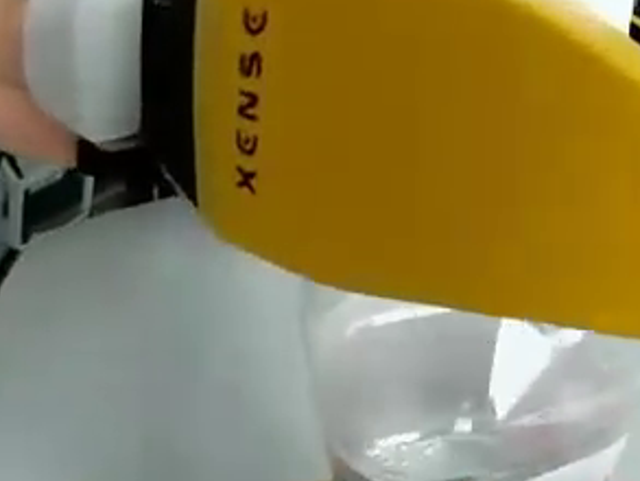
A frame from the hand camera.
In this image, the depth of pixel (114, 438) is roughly 23.2 centimetres.
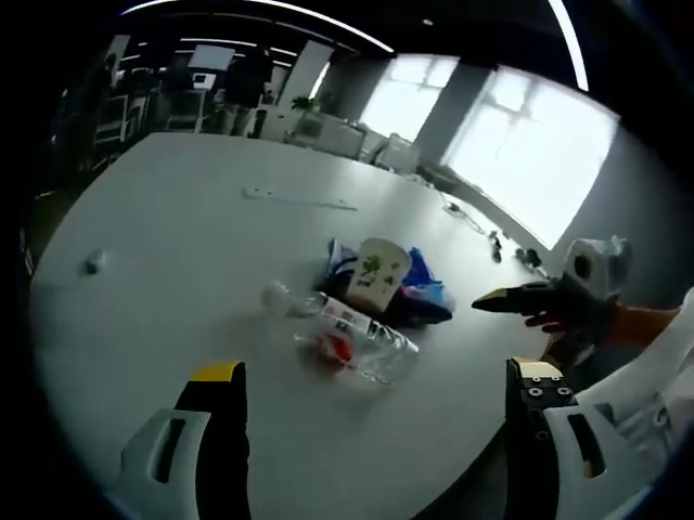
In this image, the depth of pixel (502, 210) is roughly 209.5 centimetres.
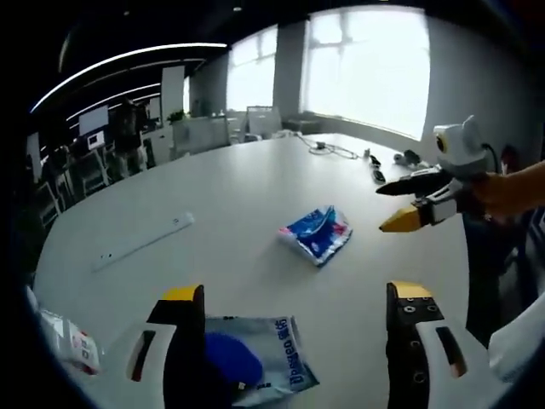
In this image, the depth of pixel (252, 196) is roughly 48.2 centimetres.
